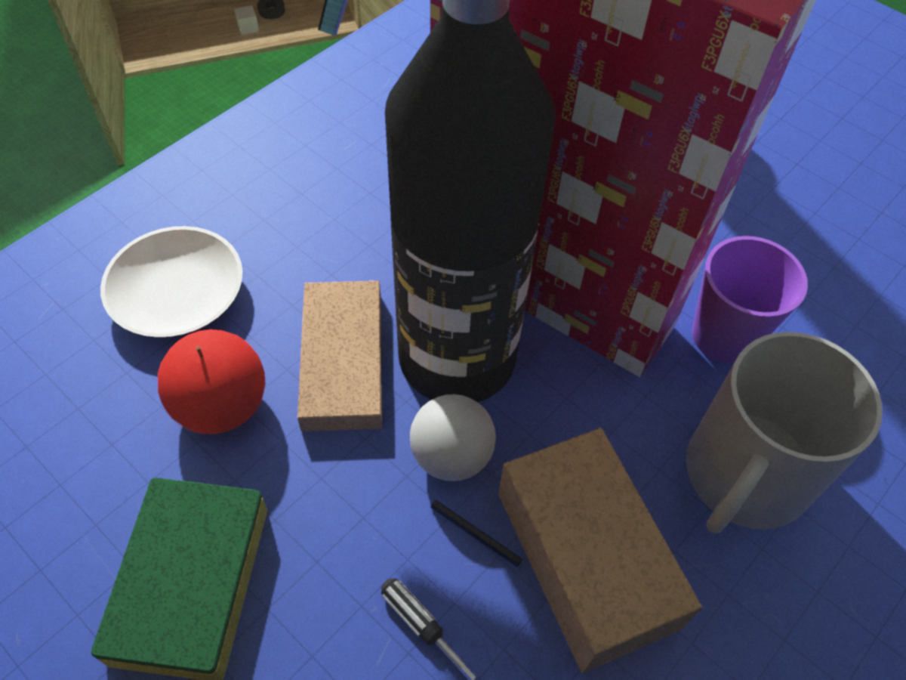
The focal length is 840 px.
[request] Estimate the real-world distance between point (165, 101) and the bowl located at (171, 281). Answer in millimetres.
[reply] 1526 mm
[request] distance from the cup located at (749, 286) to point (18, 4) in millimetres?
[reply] 2232 mm
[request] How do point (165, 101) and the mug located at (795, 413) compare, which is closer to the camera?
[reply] The mug located at (795, 413)
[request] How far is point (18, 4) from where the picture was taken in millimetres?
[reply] 2198 mm
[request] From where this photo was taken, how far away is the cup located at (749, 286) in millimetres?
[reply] 627 mm
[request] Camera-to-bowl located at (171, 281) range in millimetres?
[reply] 654 mm
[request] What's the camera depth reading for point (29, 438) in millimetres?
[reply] 582 mm
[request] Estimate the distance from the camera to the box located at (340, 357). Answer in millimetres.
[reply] 600 mm
